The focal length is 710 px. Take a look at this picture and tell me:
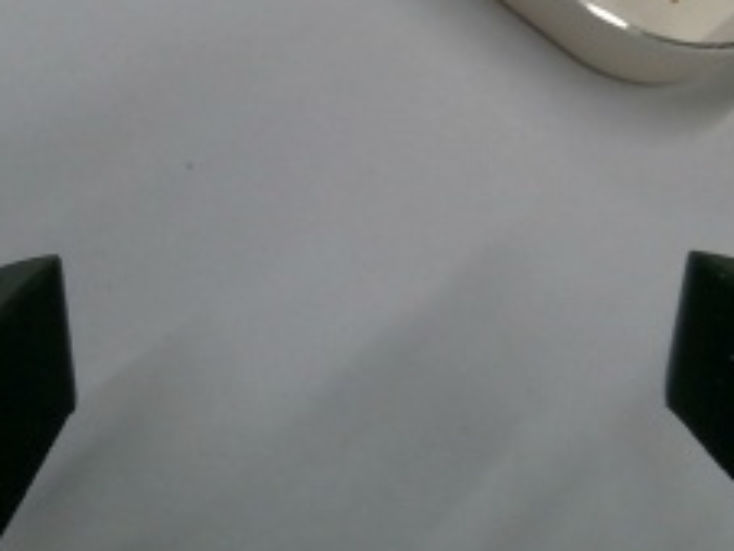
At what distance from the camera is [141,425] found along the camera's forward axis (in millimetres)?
114

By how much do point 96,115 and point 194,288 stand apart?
0.045m

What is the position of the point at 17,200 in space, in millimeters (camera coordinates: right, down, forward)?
(-66, -14, 128)

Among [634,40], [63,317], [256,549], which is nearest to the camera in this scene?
[63,317]

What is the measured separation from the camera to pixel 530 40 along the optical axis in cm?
17.2

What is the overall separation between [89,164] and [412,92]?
0.071 meters

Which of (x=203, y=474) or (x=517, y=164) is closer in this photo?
(x=203, y=474)

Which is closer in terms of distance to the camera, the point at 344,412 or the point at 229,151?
the point at 344,412

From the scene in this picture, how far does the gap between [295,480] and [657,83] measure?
0.121m

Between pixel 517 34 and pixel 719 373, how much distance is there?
0.107 metres

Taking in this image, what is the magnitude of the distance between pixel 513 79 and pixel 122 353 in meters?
0.106

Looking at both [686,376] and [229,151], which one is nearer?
[686,376]

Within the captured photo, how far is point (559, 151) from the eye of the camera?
0.516 ft

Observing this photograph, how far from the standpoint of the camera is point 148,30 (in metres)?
0.153

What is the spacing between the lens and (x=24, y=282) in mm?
80

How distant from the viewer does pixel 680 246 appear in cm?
15.1

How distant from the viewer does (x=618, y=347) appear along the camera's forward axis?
13.8cm

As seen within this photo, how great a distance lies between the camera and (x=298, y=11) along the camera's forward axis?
0.537 ft

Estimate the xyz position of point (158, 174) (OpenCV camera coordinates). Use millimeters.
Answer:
(-41, -20, 136)

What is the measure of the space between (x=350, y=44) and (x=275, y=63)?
0.062 ft

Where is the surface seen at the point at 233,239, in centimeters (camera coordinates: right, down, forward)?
(-2.6, -0.7, 13.3)

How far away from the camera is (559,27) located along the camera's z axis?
0.539 feet

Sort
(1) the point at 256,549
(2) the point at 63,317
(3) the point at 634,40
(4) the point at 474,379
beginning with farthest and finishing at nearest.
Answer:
(3) the point at 634,40 > (4) the point at 474,379 > (1) the point at 256,549 > (2) the point at 63,317
